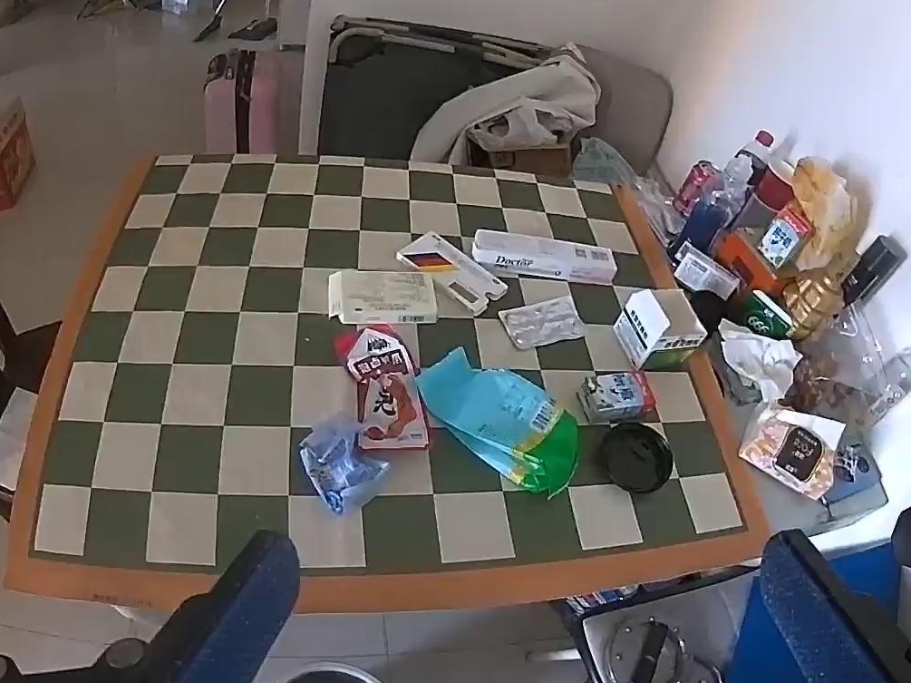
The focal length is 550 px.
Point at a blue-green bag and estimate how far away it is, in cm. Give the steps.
Position in the image: (507, 418)
Endpoints: (435, 363), (574, 474)
Size in the image = √((574 − 435)² + (474 − 363)²) = 178 px
Physical size ≈ 20.0 cm
Depth = focal length × physical size ÷ size in the image = 550 × 20.0 ÷ 178 = 61.8 cm
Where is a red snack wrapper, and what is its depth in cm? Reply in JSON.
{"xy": [383, 399], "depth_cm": 60.1}
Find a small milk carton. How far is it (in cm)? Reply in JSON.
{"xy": [615, 395], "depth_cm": 69.0}
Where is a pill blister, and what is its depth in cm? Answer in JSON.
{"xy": [542, 322], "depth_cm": 75.1}
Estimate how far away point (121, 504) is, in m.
0.435
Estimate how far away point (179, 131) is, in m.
1.819
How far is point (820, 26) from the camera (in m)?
0.825
